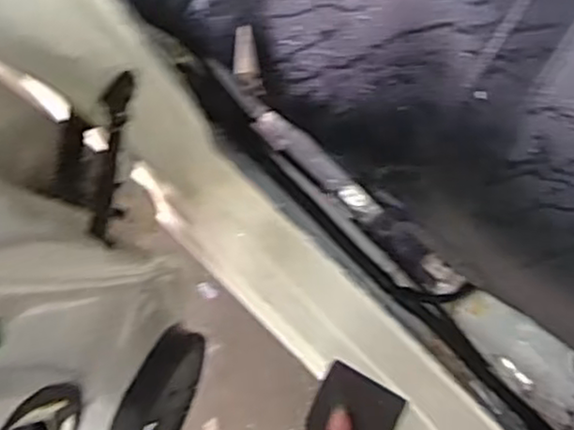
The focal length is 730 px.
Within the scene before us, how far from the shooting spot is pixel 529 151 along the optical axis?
0.59 meters

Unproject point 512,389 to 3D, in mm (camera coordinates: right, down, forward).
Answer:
(264, 203, 816)

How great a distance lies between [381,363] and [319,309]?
97 millimetres

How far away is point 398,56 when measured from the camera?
0.71 metres

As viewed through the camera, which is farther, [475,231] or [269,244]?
[269,244]

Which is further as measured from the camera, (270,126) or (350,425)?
(270,126)

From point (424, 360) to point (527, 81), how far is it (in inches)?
13.96

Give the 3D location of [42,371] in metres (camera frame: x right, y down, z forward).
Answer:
(-0.158, 0.103, 0.480)

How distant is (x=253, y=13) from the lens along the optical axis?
0.80m

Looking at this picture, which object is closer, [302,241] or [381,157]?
[381,157]

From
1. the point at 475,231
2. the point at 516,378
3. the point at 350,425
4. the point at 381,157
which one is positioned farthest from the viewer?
the point at 516,378

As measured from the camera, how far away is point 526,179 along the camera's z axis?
600mm

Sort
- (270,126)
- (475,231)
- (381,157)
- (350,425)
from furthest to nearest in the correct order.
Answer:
(270,126) > (381,157) > (475,231) > (350,425)

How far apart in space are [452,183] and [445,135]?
0.04 m

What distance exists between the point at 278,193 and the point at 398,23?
9.99 inches

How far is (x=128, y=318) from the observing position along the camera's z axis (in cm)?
62.4

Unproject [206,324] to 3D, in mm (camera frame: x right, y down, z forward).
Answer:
(-129, 183, 1196)

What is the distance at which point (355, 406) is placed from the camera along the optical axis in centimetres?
50.2

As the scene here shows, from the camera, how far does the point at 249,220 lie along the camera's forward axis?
853 millimetres

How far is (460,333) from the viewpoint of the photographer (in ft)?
2.77

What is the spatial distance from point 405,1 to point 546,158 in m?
0.22

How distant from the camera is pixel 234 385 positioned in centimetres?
119.6

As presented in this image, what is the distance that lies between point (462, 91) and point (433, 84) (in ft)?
0.12
